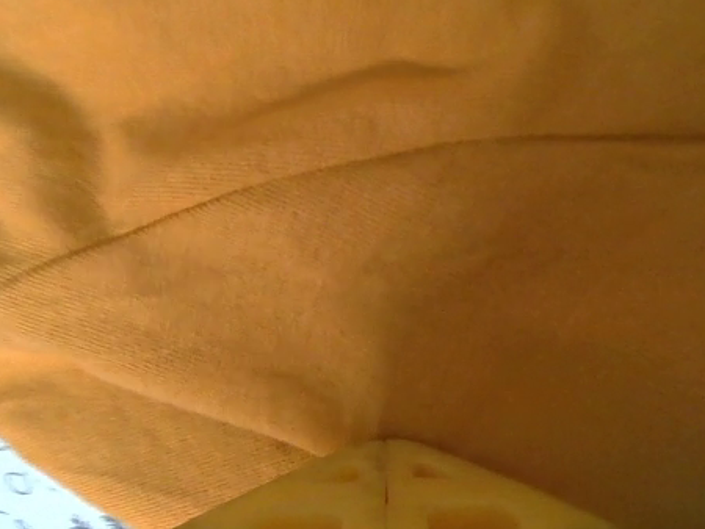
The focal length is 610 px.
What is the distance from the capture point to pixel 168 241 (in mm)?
103

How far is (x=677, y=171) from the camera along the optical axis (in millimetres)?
75

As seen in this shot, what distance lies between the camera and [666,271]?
3.17 inches

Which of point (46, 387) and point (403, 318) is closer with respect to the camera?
point (403, 318)

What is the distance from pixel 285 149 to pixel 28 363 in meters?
0.07

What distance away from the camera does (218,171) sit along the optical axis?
0.312 ft

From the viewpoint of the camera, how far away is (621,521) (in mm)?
93

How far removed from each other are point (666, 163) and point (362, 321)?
0.159ft

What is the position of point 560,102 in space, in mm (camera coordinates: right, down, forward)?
(27, -21, 78)

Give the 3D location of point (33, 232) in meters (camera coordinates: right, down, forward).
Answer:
(-0.056, -0.006, 0.110)

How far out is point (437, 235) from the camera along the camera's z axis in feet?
0.29

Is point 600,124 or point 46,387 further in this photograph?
point 46,387

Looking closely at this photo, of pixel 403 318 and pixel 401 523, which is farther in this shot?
pixel 403 318

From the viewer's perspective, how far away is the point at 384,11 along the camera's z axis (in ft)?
0.26

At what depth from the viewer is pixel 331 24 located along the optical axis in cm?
8.3

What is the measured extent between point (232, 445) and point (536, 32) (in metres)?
0.08

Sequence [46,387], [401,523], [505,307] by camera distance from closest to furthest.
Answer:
[401,523], [505,307], [46,387]

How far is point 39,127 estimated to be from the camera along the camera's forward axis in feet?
0.34

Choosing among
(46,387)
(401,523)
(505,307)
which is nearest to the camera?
(401,523)

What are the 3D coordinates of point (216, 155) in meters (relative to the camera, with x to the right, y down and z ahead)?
(-0.021, -0.017, 0.094)

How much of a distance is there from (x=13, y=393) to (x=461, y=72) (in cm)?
10.5

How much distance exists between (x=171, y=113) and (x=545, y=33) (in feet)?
0.19
